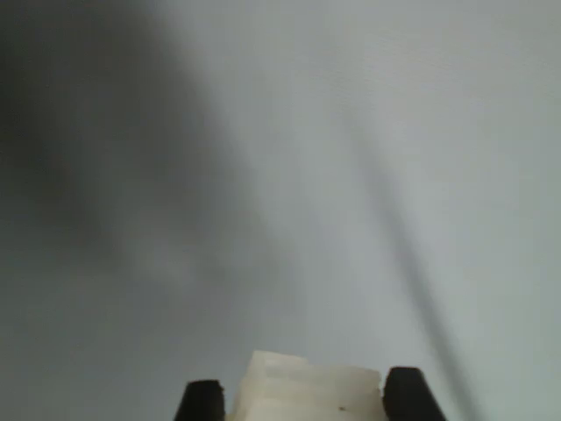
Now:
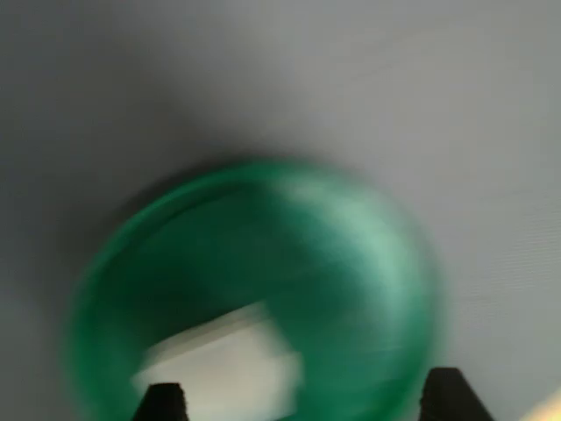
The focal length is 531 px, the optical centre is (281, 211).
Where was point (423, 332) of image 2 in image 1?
out of view
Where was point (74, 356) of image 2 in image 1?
out of view
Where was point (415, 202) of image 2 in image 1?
out of view
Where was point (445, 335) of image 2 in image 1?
out of view
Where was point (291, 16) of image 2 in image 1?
out of view
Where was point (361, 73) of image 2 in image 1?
out of view
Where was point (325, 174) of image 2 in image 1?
out of view
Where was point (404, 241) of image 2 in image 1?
out of view
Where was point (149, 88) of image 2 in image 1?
out of view
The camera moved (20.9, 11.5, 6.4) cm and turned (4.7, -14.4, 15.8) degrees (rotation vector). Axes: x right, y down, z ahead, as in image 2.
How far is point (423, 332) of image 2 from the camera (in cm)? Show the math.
Same point in image 1: out of view, so can't triangulate
Depth by eye ≈ 14.0 cm
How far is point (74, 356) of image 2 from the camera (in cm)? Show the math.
Same point in image 1: out of view, so can't triangulate
Depth by eye ≈ 13.4 cm
